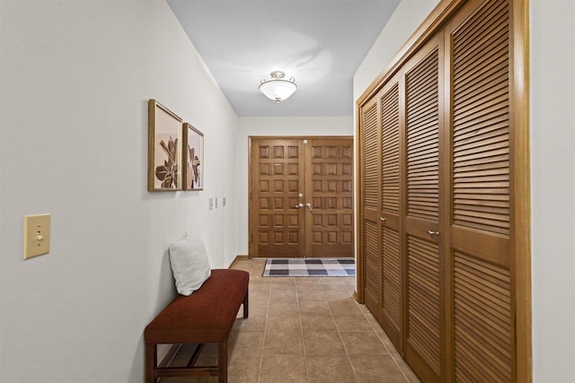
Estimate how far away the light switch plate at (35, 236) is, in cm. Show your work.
Edge pixels: (37, 214), (37, 256)
Actual size ≈ 13.2 cm
Size in the image = 256 − 214 = 42 px
Focal length ≈ 290 px
Distance from the camera = focal length × actual size ÷ size in the image = 290 × 13.2 ÷ 42 = 91.1 cm
